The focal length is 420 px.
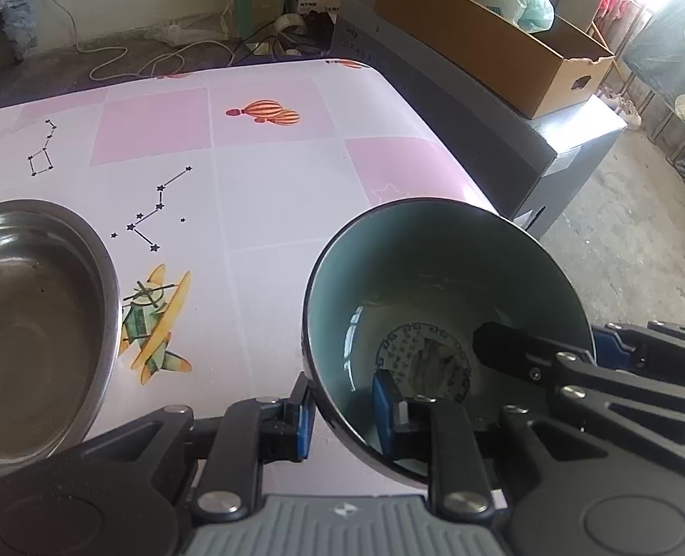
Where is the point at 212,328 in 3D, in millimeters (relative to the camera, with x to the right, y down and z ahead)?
(-71, 27, 220)

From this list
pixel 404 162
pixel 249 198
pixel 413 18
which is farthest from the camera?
pixel 413 18

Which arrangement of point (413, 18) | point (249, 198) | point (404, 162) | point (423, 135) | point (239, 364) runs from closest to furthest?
1. point (239, 364)
2. point (249, 198)
3. point (404, 162)
4. point (423, 135)
5. point (413, 18)

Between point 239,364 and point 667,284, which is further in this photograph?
point 667,284

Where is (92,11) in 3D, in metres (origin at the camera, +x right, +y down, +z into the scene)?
(-0.926, -0.994, 1.107)

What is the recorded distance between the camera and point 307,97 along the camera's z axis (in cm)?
35.5

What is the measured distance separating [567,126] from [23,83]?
1.604m

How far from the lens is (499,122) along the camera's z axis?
59.4cm

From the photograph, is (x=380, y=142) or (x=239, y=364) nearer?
(x=239, y=364)

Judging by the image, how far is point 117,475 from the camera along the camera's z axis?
2.36 inches

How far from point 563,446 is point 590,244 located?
1.198 m

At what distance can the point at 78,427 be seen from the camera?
136mm

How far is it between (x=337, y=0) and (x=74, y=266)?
1.317 m

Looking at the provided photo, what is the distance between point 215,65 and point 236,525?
1.378 m

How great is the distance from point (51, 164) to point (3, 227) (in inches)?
4.35

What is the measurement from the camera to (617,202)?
122.0cm

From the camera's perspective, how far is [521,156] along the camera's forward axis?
589 millimetres

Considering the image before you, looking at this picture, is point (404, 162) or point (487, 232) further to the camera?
point (404, 162)

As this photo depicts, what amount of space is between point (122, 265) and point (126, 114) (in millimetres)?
165

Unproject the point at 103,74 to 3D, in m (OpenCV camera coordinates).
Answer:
(-0.785, -0.674, 1.092)

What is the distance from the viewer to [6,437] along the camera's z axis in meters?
0.154

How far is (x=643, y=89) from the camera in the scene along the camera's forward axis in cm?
156.9

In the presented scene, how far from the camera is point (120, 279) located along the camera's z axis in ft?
0.736
